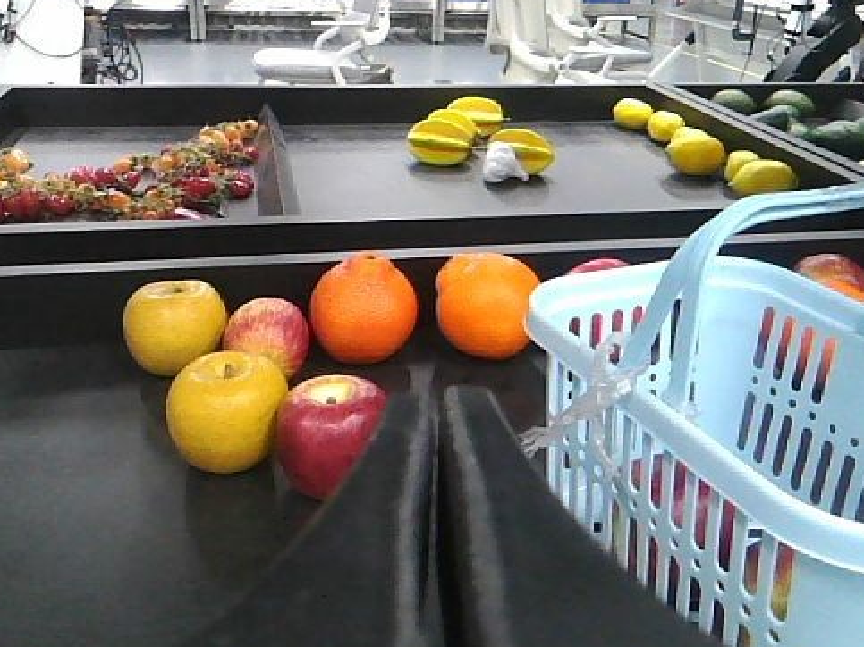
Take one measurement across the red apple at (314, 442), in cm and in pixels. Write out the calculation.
Actual size ~ 7.8 cm
Edge pixels: (294, 484), (348, 376)
Size in the image = sqrt((348 - 294)**2 + (484 - 376)**2) = 121 px
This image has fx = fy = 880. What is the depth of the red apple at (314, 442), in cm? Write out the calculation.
Depth = focal length * actual size / size in the image = 880 * 7.8 / 121 = 56.7 cm
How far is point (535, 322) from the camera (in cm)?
51.2
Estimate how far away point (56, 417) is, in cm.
67.1
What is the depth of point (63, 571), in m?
0.516
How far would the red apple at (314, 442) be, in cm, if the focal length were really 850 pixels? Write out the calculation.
Depth = focal length * actual size / size in the image = 850 * 7.8 / 121 = 54.8 cm
